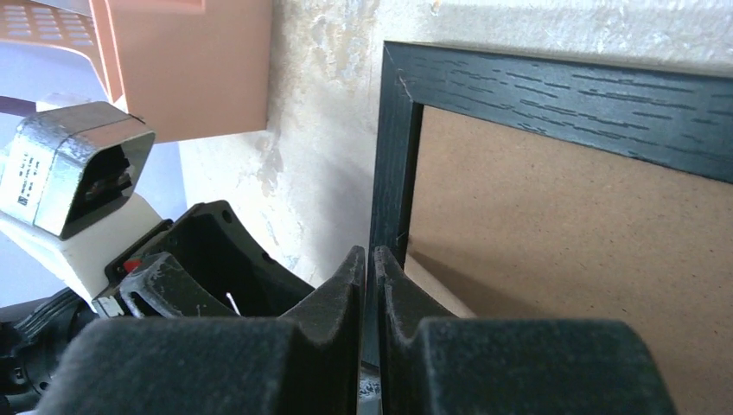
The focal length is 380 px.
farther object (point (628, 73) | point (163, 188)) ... point (163, 188)
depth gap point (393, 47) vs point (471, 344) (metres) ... 0.09
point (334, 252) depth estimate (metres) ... 0.24
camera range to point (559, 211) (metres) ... 0.10
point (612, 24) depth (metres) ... 0.10
